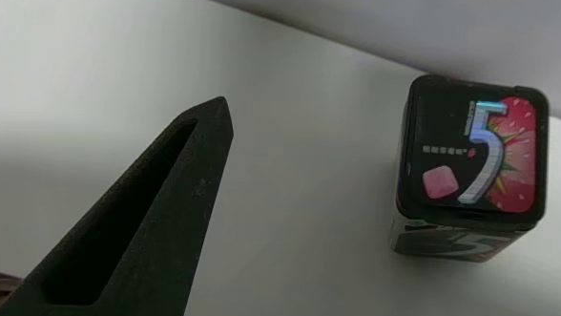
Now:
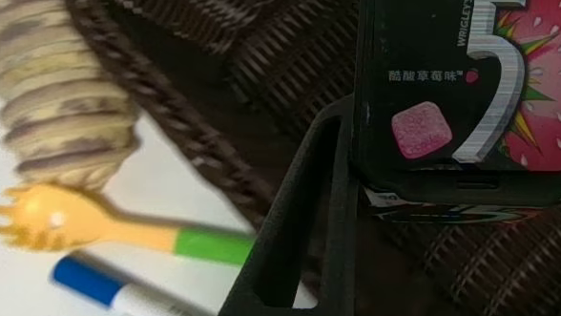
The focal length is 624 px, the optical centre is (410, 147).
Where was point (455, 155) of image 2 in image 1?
moved
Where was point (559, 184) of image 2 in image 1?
on the gripper
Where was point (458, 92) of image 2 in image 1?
moved
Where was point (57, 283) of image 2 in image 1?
out of view
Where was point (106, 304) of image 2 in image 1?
out of view
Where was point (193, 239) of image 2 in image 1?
out of view
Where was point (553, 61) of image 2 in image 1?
moved
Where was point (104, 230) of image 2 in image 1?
out of view
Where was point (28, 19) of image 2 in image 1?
out of view
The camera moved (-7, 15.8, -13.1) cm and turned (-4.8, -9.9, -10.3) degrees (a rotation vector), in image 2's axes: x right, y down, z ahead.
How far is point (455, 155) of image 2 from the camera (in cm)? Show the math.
In image 1: it moved, so can't triangulate
Depth ~ 10.4 cm
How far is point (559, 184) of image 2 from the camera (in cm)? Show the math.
In image 1: it moves with the camera, so can't triangulate
Depth ~ 10.4 cm
